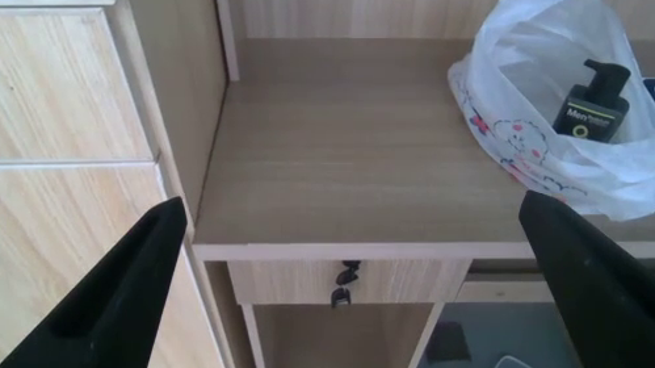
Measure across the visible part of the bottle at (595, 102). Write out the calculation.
Actual size ≈ 6.1 cm
Edges: (571, 90), (624, 116)
Size in pixels = √((624 − 571)² + (116 − 90)²) = 59 px
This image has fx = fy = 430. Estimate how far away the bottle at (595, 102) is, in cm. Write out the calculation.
Distance = focal length × actual size / size in pixels = 430 × 6.1 / 59 = 44.5 cm
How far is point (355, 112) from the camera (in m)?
0.62
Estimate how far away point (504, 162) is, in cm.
53.6
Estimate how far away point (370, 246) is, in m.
0.47
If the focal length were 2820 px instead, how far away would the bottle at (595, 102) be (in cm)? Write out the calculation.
Distance = focal length × actual size / size in pixels = 2820 × 6.1 / 59 = 291.6 cm
